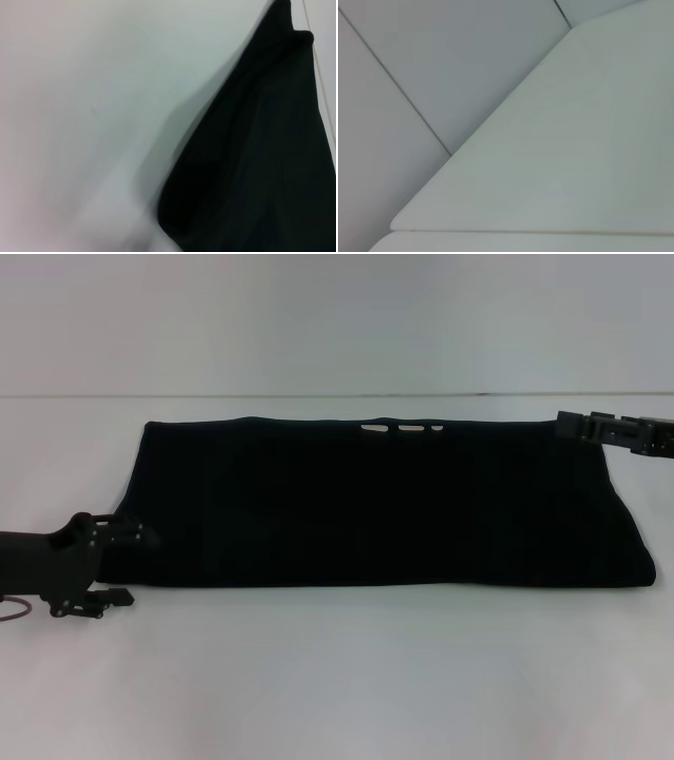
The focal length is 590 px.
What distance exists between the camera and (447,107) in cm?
102.5

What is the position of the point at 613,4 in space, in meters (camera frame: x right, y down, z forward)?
(0.207, -0.234, 1.122)

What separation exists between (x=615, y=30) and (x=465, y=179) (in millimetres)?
392

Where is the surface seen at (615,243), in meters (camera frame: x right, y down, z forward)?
(0.100, 0.107, 0.535)

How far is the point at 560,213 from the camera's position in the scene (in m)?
0.637

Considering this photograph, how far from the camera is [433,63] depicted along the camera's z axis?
3.320ft

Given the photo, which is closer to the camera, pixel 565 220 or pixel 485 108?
pixel 565 220

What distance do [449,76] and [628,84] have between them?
0.347 meters

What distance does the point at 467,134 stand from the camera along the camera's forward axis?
1049mm

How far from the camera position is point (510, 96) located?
1.081 metres

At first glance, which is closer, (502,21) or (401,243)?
(401,243)

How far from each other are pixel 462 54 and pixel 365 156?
248 millimetres

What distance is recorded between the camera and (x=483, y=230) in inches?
27.97

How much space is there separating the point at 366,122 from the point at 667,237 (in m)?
0.572

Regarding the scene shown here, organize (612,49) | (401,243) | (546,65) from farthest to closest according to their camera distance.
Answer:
(546,65), (612,49), (401,243)

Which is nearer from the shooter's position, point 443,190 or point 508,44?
point 443,190

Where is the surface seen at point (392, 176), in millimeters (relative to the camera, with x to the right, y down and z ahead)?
(-179, 80, 962)

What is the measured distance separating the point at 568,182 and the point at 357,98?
15.89 inches

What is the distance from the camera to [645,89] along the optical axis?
2.523 feet

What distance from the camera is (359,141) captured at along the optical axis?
932 mm

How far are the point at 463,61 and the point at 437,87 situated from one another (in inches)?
2.87

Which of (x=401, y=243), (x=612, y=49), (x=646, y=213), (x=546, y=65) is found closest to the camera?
(x=646, y=213)

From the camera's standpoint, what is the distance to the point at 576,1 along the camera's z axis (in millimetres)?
1162
